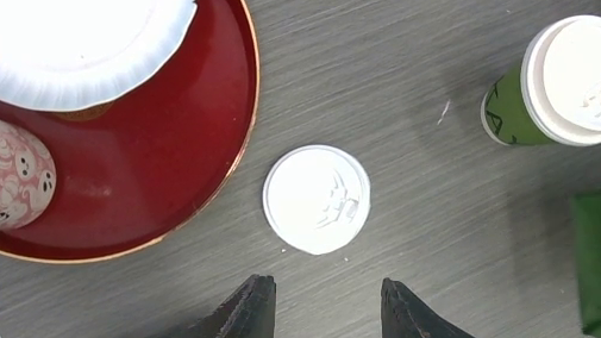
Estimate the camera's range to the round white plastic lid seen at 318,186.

0.384 m.

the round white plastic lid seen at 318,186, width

0.089 m.

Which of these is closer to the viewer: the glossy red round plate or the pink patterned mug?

The pink patterned mug.

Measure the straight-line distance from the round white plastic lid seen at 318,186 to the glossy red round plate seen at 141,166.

0.150 m.

